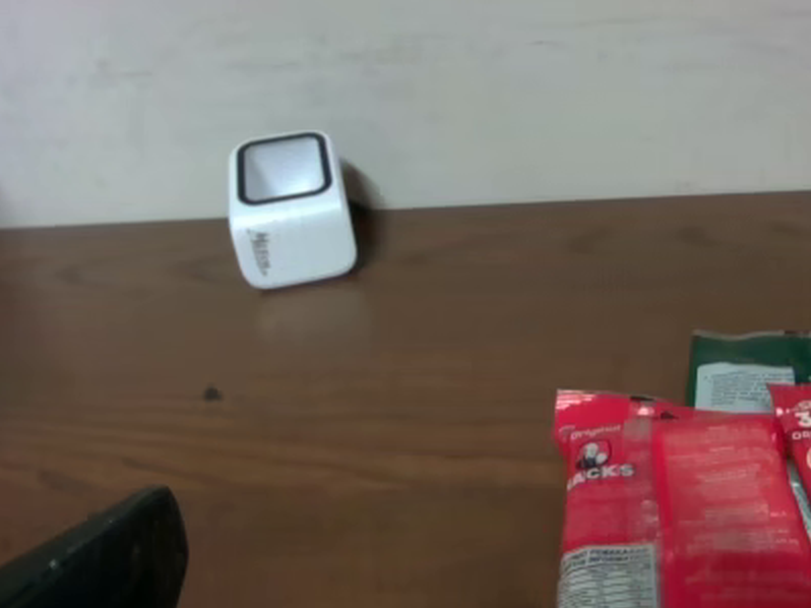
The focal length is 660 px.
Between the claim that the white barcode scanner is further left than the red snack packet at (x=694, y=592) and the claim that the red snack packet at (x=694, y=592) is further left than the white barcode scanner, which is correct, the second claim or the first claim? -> the first claim
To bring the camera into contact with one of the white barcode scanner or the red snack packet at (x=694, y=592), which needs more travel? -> the white barcode scanner
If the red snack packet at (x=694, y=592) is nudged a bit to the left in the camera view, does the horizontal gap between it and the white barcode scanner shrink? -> yes
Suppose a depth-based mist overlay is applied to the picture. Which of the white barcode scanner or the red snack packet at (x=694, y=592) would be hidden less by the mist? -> the red snack packet
